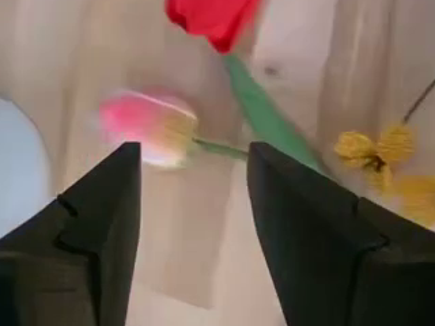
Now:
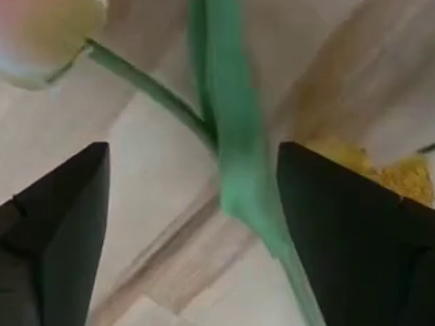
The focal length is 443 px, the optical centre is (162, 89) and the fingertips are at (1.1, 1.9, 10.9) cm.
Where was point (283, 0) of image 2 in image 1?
[285, 80]
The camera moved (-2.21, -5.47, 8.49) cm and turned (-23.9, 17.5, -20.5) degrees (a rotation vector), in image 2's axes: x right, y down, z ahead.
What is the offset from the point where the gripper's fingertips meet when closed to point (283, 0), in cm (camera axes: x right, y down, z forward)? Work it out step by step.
Match in image 1: (285, 80)
Lens distortion: small
With the camera's turn undone = (285, 80) rotated by (23.9, -17.5, 20.5) degrees = (182, -88)
Disparity in x = 182 - 283 = -101 px
Pixels from centre = 182 - 162 = 20 px
Depth = (focal length × move right - pixels from centre × move ahead) / disparity = (443 × (-2.21) - 20 × 8.49) / (-101) = (-979.03 - 169.8) / (-101) = -1148.83 / (-101) = 11.4 cm
Right of the camera = (x - centre x) × depth / focal length = (283 - 162) × 11.4 / 443 = 3.1 cm
Down from the camera = (y - centre y) × depth / focal length = (0 - 89) × 11.4 / 443 = -2.3 cm
Offset = (right, down, depth) - fingertips = (3.1, -2.3, 11.4) - (1.1, 1.9, 10.9) = (2.0, -4.2, 0.5) cm
Between the fingers? no
